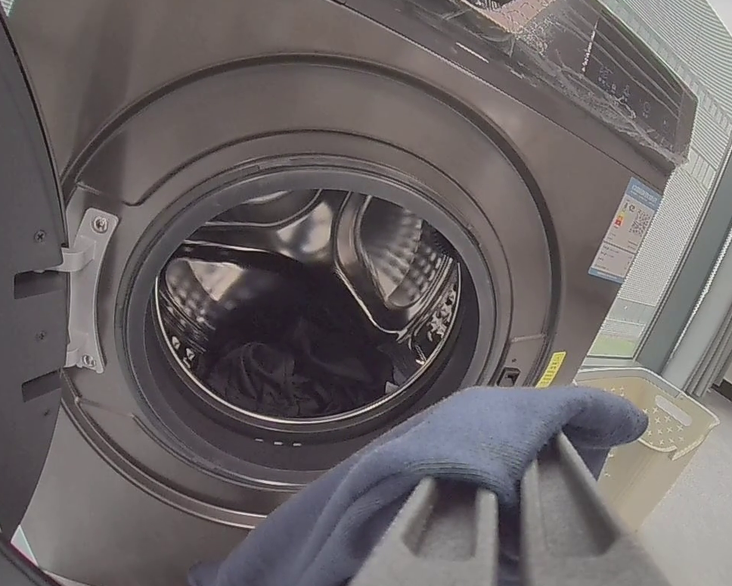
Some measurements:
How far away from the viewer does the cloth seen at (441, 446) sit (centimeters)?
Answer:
about 7.9 cm
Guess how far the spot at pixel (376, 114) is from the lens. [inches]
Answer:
about 10.2 in
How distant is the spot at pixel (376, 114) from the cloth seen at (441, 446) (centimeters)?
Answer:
about 23.7 cm
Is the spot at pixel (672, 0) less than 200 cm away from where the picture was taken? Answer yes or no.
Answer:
yes
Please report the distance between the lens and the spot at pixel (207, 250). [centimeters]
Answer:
about 58.4 cm
